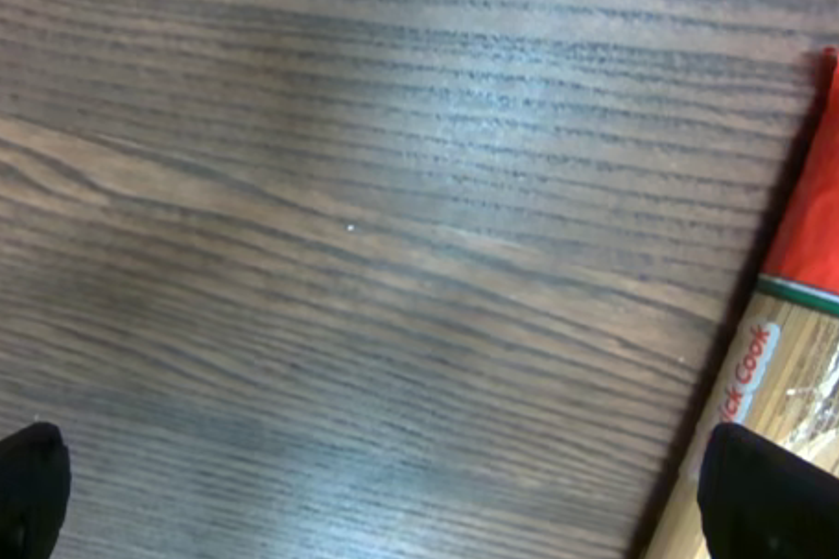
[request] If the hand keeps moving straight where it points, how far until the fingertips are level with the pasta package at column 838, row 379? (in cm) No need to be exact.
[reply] about 6 centimetres
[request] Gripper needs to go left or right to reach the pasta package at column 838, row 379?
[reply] right
